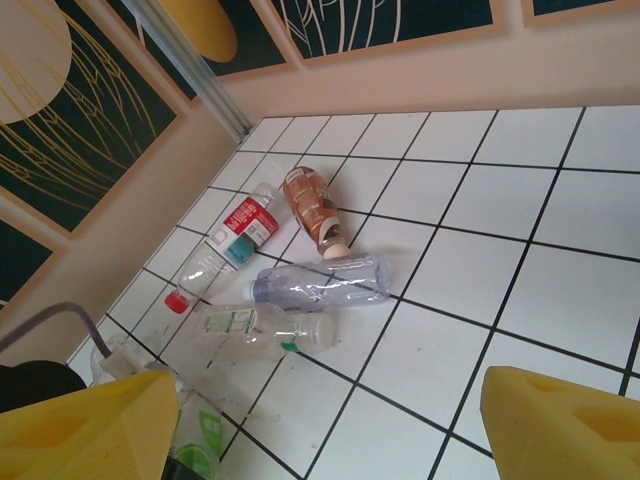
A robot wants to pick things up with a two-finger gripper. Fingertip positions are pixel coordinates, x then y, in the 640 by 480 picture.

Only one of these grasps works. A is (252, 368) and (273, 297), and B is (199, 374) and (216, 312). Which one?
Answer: A

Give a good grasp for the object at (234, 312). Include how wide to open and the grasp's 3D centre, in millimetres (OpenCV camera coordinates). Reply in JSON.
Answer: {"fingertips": [[259, 367], [265, 300]], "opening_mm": 85, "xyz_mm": [-65, 100, 452]}

